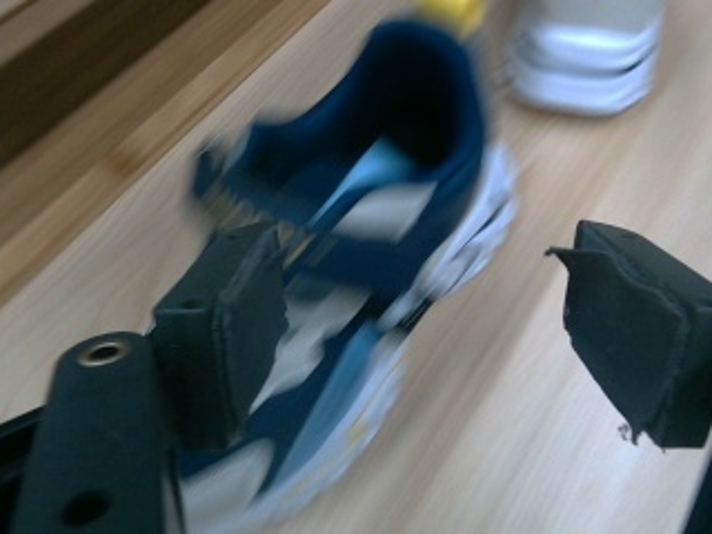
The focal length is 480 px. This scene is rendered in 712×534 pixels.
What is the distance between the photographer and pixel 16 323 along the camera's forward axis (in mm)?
250

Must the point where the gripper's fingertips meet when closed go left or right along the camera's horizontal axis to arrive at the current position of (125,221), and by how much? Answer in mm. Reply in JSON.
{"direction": "left", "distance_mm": 143}

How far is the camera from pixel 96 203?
0.916 feet

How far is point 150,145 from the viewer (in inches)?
11.62

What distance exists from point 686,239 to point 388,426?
0.546 ft

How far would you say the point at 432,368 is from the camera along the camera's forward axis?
0.209 metres

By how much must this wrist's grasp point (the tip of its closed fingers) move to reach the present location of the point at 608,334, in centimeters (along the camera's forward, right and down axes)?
(-2.0, 3.1, 1.1)

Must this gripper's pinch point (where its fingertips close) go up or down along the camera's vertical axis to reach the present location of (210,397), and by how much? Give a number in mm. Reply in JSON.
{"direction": "down", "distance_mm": 18}

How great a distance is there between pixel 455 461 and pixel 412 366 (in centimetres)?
4.3

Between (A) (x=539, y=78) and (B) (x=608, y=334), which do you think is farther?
(A) (x=539, y=78)

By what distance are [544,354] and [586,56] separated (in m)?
0.150

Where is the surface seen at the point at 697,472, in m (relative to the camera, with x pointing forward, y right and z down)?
(0.174, 0.131, 0.079)

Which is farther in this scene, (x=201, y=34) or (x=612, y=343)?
(x=201, y=34)

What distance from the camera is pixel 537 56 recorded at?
24.3 cm

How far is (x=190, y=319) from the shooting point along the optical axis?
0.243 feet

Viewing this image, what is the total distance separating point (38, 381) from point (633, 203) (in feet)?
0.978

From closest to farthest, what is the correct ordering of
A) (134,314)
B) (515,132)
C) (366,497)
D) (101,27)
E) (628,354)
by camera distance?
(628,354), (366,497), (134,314), (515,132), (101,27)

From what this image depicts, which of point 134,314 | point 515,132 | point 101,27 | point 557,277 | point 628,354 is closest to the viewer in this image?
point 628,354

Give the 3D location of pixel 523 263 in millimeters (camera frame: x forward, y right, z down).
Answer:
(226, 81, -2)

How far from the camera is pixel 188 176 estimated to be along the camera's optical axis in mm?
281

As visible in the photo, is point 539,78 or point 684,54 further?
point 684,54

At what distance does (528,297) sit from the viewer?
0.218 m

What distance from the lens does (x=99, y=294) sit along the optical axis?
0.252m

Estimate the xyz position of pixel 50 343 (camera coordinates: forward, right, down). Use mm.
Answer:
(242, -146, 37)

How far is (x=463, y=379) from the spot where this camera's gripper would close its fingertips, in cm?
10.8

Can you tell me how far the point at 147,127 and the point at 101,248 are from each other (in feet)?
0.272
